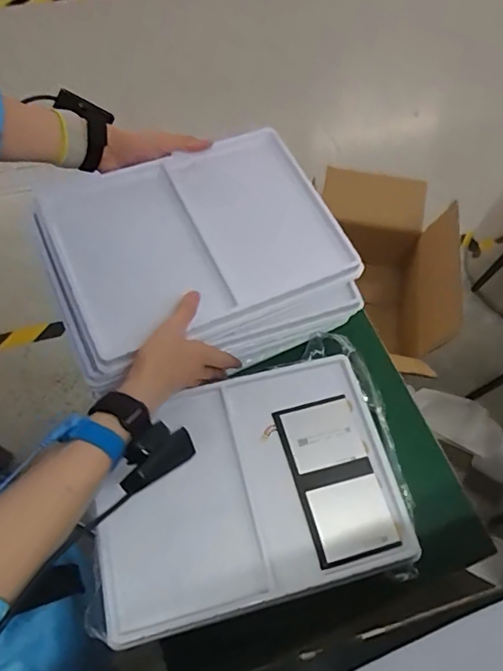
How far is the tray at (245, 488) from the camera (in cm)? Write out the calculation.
Edge pixels: (88, 629), (415, 529)
Actual size ≈ 37.8 cm
Size in pixels = √((415 - 88)² + (629 - 529)²) = 342 px
Focal length ≈ 490 px
Depth = focal length · actual size / size in pixels = 490 · 37.8 / 342 = 54.2 cm
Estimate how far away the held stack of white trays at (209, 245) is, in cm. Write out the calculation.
Edge pixels: (62, 318), (349, 239)
Actual size ≈ 36.3 cm
Size in pixels = √((349 - 62)² + (318 - 239)²) = 298 px
Depth = focal length · actual size / size in pixels = 490 · 36.3 / 298 = 59.7 cm
